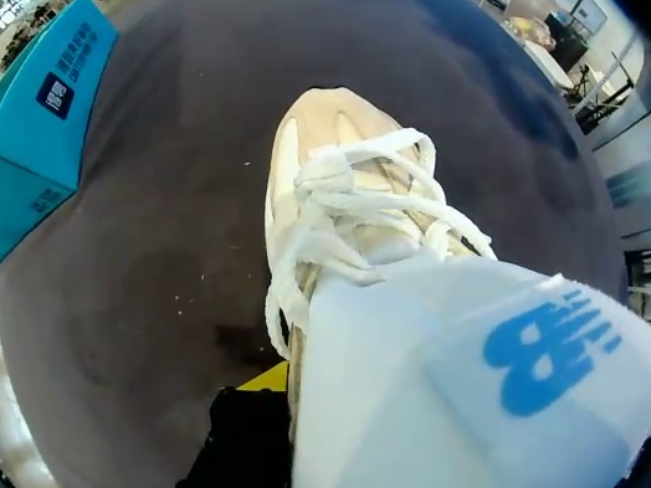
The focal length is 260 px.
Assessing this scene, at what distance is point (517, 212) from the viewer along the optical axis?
0.18 metres

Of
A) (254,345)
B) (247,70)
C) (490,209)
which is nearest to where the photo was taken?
(254,345)

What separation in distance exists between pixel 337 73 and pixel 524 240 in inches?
8.62

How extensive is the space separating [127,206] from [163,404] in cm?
17.1

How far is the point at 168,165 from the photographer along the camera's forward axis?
7.32 inches

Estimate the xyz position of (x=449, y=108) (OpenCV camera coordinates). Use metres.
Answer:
(0.116, -0.125, 0.200)

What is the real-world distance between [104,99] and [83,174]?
0.11m

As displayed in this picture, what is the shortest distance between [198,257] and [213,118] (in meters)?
0.12

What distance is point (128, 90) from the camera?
206mm

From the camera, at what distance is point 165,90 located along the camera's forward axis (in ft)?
0.67

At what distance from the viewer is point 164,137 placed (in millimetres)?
191

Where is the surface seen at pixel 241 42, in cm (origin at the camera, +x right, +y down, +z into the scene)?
(-8.4, -22.3, 21.5)

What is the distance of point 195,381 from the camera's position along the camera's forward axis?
0.513ft

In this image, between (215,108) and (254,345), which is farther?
(215,108)

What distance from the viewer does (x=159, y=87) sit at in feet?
0.67

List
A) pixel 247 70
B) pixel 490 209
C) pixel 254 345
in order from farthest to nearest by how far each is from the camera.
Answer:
1. pixel 247 70
2. pixel 490 209
3. pixel 254 345

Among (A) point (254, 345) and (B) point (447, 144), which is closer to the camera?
(A) point (254, 345)

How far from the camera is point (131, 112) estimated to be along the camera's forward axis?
0.20 m

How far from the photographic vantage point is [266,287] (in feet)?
0.56

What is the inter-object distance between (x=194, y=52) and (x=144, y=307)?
0.28m

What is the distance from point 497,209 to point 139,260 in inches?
11.56

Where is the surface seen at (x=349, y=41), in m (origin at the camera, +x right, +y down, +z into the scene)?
(0.031, -0.212, 0.215)

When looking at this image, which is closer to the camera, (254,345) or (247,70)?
(254,345)
